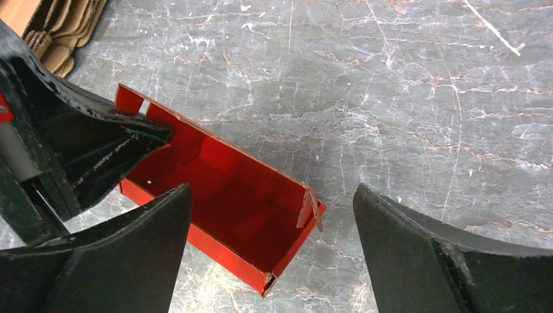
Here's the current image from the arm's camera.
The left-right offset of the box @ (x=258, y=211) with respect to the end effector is 12 millimetres left.
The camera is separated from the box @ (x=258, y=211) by 228 millimetres.
